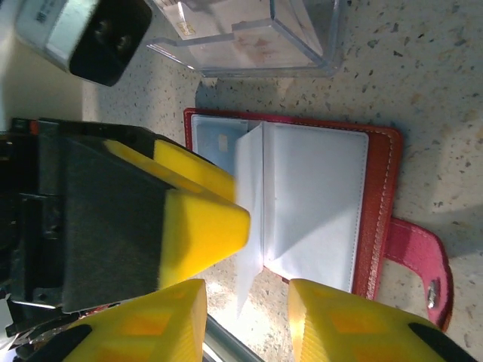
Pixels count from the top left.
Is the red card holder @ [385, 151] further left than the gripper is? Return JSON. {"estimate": false}
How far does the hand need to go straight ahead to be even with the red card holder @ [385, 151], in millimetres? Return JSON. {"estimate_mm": 51}
